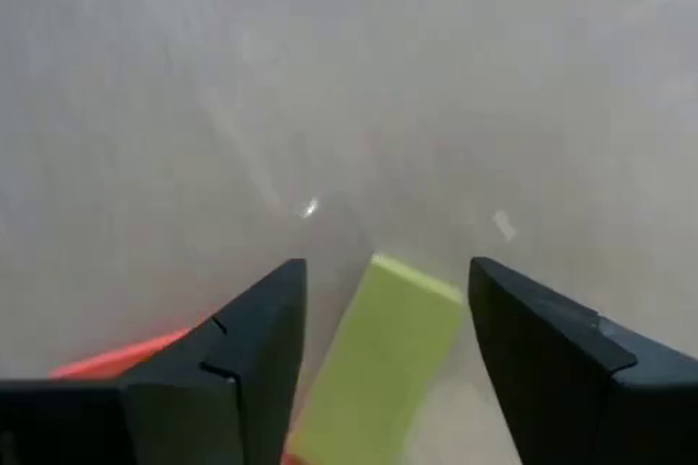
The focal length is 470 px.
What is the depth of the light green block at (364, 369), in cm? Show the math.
True size: about 3.1 cm
Edges: (329, 354), (424, 397)
Size in pixels = sqrt((424 - 329)^2 + (397 - 354)^2) = 104 px
Distance = focal length * true size / size in pixels = 470 * 3.1 / 104 = 14.0 cm
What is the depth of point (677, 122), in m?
0.141
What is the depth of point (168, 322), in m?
0.147
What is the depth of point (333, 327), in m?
0.145
